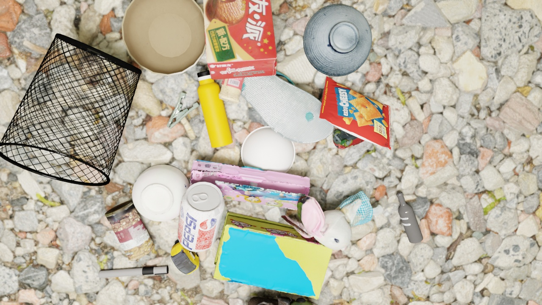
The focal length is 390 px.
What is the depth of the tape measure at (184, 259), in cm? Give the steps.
Edges: (171, 248), (198, 267)
Actual span across the line of sight ≈ 6.5 cm
Apparent span = √((198 − 171)² + (267 − 248)²) = 33 px
Distance from the camera = focal length × actual span / apparent span = 390 × 6.5 / 33 = 76.8 cm
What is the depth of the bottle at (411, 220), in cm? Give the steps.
Edges: (398, 191), (416, 243)
Actual span across the line of sight ≈ 11.6 cm
Apparent span = √((416 − 398)² + (243 − 191)²) = 55 px
Distance from the camera = focal length × actual span / apparent span = 390 × 11.6 / 55 = 82.3 cm
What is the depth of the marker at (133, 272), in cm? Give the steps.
Edges: (98, 274), (168, 269)
Actual span across the line of sight ≈ 14.5 cm
Apparent span = √((168 − 98)² + (274 − 269)²) = 70 px
Distance from the camera = focal length × actual span / apparent span = 390 × 14.5 / 70 = 80.8 cm
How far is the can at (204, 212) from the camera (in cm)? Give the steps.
Edges: (206, 182), (197, 252)
Actual span across the line of sight ≈ 13.4 cm
Apparent span = √((206 − 197)² + (252 − 182)²) = 71 px
Distance from the camera = focal length × actual span / apparent span = 390 × 13.4 / 71 = 73.6 cm
